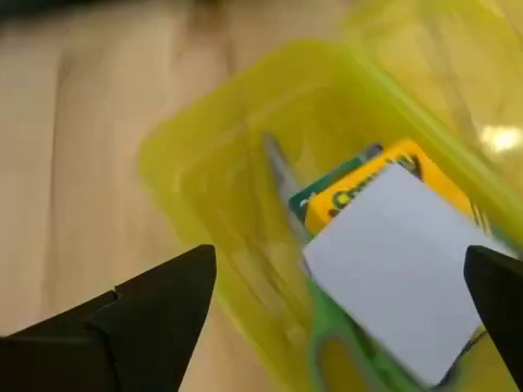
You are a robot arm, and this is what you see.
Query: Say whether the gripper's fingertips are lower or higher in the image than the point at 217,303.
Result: In the image, the gripper's fingertips appear higher than the point at 217,303.
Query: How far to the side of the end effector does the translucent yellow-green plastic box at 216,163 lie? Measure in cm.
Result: My estimate is 7.2 cm left.
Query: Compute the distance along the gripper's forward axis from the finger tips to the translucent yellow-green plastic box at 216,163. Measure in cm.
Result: It's 13.0 cm.
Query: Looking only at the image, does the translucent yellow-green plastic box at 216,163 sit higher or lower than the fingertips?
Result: The translucent yellow-green plastic box at 216,163 is higher in the image.
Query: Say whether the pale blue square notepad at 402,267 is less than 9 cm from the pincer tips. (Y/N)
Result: Y.
